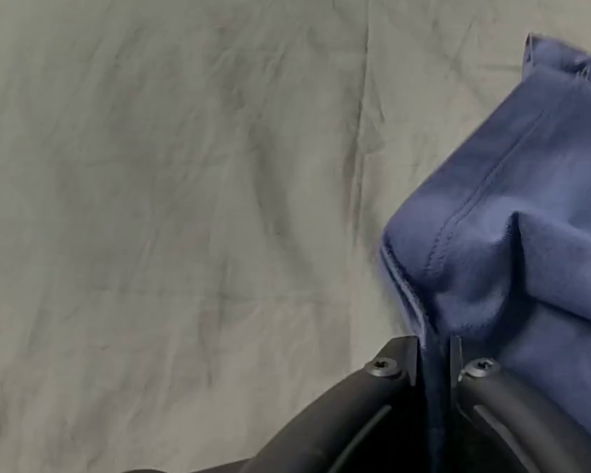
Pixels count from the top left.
Which of these two is further from the camera: the spot at pixel [210, 290], the spot at pixel [297, 85]?
A) the spot at pixel [210, 290]
B) the spot at pixel [297, 85]
B
Which of these two is further from the camera: the spot at pixel [430, 241], the spot at pixel [158, 44]?
A) the spot at pixel [158, 44]
B) the spot at pixel [430, 241]
A
So how far is the spot at pixel [344, 49] from the spot at pixel [430, 241]?
A) 12.0 cm
B) 8.6 cm
A
Work out how far the spot at pixel [344, 49] is from the camera's viewpoint.
A) 12.1 cm
B) 7.6 cm
C) 19.4 cm
C
How far is the spot at pixel [419, 4] from me, looking through this camera?
A) 6.2 cm
B) 3.5 cm
C) 11.1 cm
D) 19.8 cm
D
